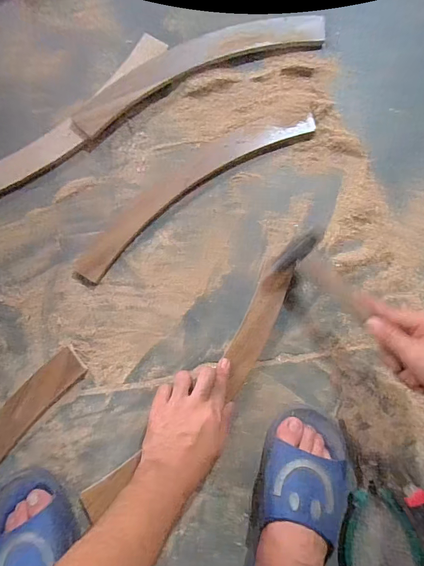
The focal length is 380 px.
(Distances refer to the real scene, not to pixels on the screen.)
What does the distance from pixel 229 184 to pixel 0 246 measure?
36.6 cm

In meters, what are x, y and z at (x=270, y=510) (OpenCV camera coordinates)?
(0.071, 0.278, 0.460)

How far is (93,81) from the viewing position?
62.4cm

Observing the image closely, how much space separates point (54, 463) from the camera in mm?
528

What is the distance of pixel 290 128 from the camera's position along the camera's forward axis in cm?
60.1

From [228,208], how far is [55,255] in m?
0.28

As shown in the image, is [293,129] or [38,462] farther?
[293,129]

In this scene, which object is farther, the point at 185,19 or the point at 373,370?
the point at 185,19

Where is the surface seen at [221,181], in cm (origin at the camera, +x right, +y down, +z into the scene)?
(1.5, -16.1, 59.7)

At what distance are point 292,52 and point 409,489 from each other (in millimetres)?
690

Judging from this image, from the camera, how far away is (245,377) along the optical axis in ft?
1.78

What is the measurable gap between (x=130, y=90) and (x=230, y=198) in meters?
0.25

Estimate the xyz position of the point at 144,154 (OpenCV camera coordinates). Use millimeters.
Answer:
(-108, -206, 605)

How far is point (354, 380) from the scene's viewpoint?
1.805 ft

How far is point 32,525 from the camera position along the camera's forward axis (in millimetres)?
478

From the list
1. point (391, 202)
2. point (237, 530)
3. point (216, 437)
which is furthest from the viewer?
point (391, 202)

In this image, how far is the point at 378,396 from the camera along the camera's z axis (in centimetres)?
54.6

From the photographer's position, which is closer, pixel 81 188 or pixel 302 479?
pixel 302 479

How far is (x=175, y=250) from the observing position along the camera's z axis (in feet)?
1.89

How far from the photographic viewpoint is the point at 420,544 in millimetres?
508

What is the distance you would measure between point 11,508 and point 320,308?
504 mm

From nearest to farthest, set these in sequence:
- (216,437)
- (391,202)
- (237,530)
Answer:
(216,437)
(237,530)
(391,202)

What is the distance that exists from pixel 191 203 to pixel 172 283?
13.0cm
